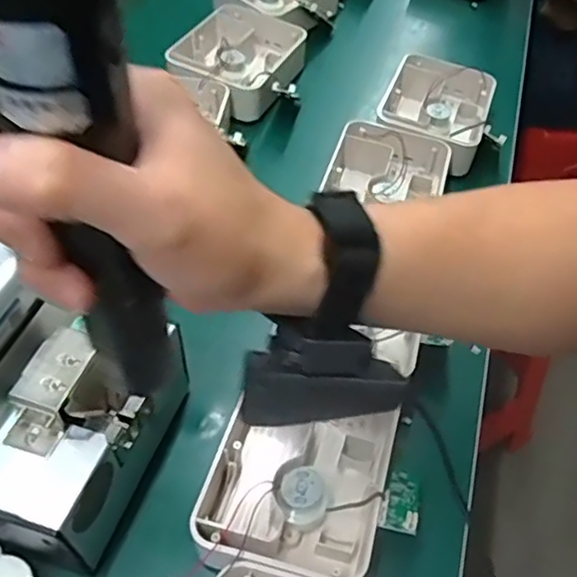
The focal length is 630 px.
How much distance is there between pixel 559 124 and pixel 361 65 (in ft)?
1.649

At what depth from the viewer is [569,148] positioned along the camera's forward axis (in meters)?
1.048

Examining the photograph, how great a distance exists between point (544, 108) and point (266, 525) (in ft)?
2.897

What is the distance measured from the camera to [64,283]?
23.5cm

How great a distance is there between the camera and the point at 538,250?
282 millimetres

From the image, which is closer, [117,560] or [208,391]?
[117,560]

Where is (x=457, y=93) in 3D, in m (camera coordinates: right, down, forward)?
(0.181, -0.208, 0.644)

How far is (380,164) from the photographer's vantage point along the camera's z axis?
558 millimetres

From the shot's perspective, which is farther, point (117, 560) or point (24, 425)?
point (117, 560)

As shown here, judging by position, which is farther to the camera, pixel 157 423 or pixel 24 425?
pixel 157 423

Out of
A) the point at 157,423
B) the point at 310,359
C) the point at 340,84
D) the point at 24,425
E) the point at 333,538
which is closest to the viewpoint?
the point at 310,359

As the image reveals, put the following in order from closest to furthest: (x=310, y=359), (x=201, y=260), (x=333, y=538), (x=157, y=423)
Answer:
(x=201, y=260)
(x=310, y=359)
(x=333, y=538)
(x=157, y=423)

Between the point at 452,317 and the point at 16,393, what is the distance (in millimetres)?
215

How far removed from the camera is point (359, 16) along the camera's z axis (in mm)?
734

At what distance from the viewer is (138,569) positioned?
37.7 cm

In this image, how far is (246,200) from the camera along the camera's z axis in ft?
0.765

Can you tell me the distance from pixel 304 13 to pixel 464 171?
0.258 meters

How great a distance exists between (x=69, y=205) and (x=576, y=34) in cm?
99.2

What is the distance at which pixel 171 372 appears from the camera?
421 millimetres

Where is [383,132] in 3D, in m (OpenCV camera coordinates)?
(0.087, -0.141, 0.553)

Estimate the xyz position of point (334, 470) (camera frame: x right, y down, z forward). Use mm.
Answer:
(30, 115, 402)

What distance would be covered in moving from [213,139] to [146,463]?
0.798 ft

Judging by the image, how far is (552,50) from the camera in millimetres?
952
